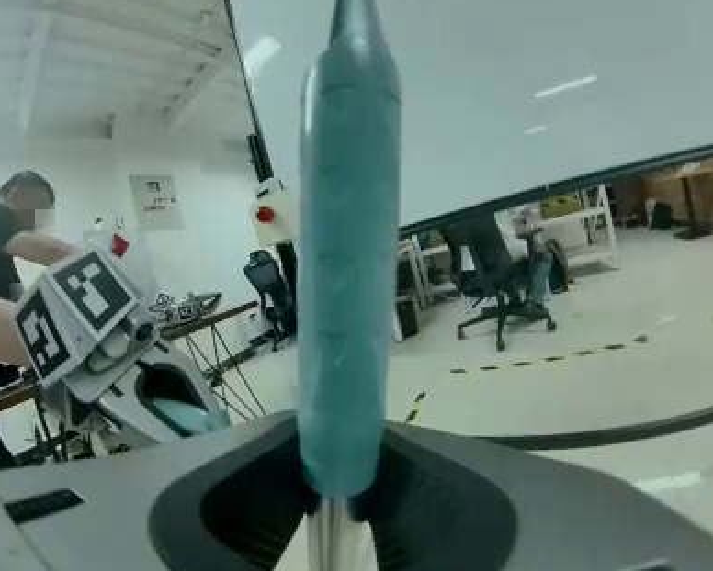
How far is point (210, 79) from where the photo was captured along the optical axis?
193.6 centimetres

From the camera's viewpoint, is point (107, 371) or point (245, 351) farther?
point (245, 351)

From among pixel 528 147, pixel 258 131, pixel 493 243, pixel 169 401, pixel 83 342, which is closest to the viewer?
pixel 83 342

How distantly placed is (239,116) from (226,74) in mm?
999

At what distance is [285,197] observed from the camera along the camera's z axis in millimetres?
444

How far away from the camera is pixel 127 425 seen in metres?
0.150

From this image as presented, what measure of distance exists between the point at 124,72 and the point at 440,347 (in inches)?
133.64

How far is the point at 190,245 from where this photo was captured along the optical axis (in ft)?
8.379

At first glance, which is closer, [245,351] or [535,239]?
[535,239]

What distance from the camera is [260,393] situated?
6.388ft

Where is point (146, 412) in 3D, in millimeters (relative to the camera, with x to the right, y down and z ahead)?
(-154, 96, 164)

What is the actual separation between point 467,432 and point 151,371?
3.832 ft

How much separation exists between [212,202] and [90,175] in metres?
1.318

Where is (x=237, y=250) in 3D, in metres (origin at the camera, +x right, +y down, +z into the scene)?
(-1.401, -0.412, 3.101)

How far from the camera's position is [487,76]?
1.098 feet

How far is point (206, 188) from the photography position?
282.3cm

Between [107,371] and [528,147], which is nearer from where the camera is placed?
[107,371]

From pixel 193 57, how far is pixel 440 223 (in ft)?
9.108

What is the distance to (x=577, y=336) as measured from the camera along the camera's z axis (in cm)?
137.4

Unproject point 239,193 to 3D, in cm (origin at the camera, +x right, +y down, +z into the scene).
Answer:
(-148.4, -117.6, 326.5)

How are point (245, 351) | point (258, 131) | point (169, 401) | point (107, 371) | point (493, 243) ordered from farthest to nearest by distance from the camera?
1. point (245, 351)
2. point (493, 243)
3. point (258, 131)
4. point (169, 401)
5. point (107, 371)

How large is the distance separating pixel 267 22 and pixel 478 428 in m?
1.488

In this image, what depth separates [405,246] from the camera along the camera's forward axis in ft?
9.392
